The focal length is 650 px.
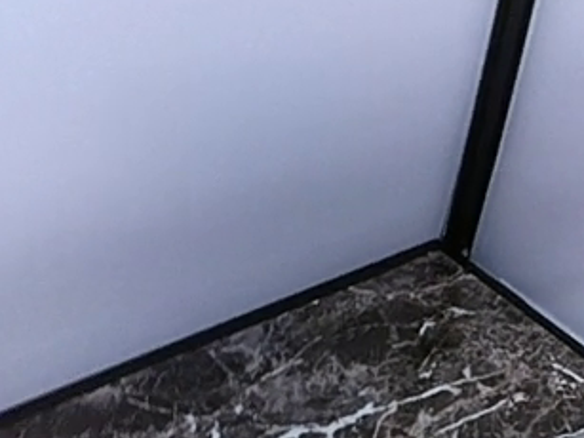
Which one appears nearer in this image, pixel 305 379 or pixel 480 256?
pixel 305 379

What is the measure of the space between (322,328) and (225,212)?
0.152 m

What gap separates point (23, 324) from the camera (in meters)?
0.520

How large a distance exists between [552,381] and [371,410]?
19.0 cm

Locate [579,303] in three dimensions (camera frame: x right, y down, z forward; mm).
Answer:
(334, 96, 705)

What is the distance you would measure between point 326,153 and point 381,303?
170 millimetres

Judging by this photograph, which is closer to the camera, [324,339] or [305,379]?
[305,379]

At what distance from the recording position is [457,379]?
58.9cm

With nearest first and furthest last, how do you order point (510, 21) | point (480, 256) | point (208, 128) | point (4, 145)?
1. point (4, 145)
2. point (208, 128)
3. point (510, 21)
4. point (480, 256)

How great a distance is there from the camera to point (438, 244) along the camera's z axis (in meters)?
0.809

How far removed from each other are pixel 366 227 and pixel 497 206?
179 millimetres

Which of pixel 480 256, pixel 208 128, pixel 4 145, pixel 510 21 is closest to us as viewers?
pixel 4 145

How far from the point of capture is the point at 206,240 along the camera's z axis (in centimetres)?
60.2

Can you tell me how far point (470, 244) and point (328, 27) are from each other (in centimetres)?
38.5

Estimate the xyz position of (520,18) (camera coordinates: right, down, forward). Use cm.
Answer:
(24.2, -22.3, 66.1)

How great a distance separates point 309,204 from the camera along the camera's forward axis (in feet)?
2.150

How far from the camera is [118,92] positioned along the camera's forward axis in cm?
48.3

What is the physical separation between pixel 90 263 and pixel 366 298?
29.5cm

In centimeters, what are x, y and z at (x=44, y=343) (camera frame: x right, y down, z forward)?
(-22.0, 10.4, 54.2)

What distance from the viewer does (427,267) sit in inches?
29.11

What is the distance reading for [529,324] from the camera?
66.2cm

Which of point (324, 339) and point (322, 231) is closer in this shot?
point (324, 339)

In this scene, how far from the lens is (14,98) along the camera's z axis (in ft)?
1.430
